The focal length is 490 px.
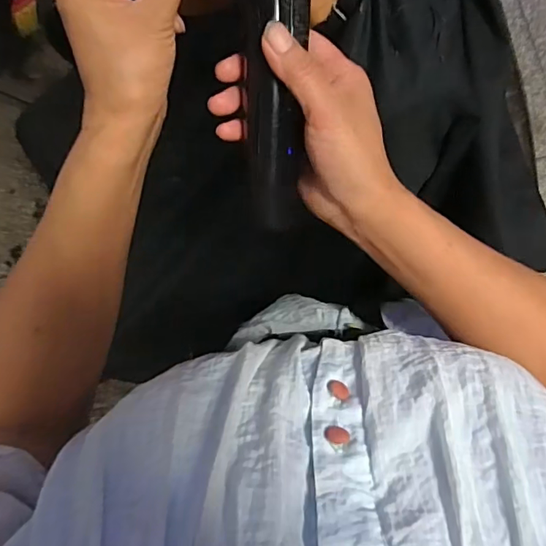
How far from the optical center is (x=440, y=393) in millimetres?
225

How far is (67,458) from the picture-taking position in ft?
0.814

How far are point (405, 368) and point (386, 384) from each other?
1.6 centimetres

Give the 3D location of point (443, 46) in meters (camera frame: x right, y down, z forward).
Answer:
(0.134, -0.179, 0.361)

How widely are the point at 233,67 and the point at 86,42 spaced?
0.080m

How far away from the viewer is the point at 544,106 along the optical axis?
128.9 centimetres

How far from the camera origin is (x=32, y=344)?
296 millimetres

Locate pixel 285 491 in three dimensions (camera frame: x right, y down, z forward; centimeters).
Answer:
(0.6, 8.4, 19.9)

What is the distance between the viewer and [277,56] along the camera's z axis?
9.72 inches

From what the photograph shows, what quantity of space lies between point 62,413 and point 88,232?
0.355 ft

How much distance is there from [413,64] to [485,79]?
0.102 metres

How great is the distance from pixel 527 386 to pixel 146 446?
181 millimetres

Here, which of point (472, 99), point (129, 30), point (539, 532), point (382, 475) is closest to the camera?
point (539, 532)

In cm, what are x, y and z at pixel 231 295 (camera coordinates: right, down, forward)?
(-4.9, 2.5, 60.8)

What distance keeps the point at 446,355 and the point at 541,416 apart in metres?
0.050

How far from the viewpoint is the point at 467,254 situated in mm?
289

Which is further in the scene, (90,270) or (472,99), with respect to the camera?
(472,99)

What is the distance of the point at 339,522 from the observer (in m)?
0.188

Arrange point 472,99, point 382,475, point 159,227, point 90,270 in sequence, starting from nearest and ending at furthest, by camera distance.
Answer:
point 382,475 < point 90,270 < point 472,99 < point 159,227

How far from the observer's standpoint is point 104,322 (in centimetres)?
32.9

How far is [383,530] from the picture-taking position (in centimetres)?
18.4

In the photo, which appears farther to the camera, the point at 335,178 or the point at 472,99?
the point at 472,99

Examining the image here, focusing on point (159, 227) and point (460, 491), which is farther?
point (159, 227)
